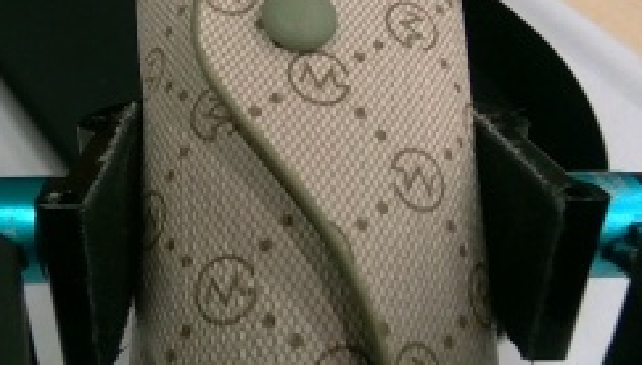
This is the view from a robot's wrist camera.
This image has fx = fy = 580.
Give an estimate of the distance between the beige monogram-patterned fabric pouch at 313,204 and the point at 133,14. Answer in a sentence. The distance from the beige monogram-patterned fabric pouch at 313,204 to the point at 133,14 is 166 mm.
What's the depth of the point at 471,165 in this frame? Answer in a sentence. The estimated depth of the point at 471,165 from the camera is 97 mm.
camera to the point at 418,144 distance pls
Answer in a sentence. In camera coordinates, the point at 418,144 has a depth of 90 mm.
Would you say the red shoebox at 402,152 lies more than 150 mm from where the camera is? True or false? I can't tell, because I don't see any red shoebox.
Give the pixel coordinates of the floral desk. The camera can't see the floral desk from here.
